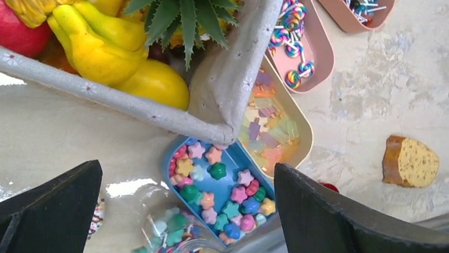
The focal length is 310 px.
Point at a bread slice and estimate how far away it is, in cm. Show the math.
Position in the image: (411, 164)
Opposite edges: (406, 186), (415, 139)
Apparent size = √((415 − 406)² + (186 − 139)²) = 48 px
Real size ≈ 8.5 cm
Distance from the camera = focal length × real size ÷ apparent size = 310 × 8.5 ÷ 48 = 54.9 cm
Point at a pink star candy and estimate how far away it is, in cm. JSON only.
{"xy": [195, 150], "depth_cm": 39.7}
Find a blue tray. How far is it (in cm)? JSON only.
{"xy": [237, 160], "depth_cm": 43.1}
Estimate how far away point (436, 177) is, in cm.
60.1
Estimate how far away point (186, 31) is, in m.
0.202
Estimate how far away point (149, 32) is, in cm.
18.6
